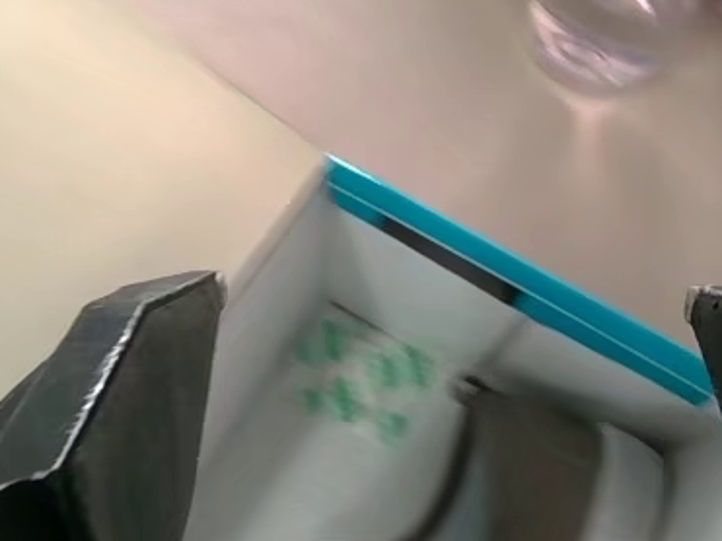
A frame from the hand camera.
Question: I need the actual distance from the box at x=516, y=290 to the spot at x=676, y=259, not the on-screen one. Report lengths in centimeters.
Answer: Approx. 11.5 centimeters.

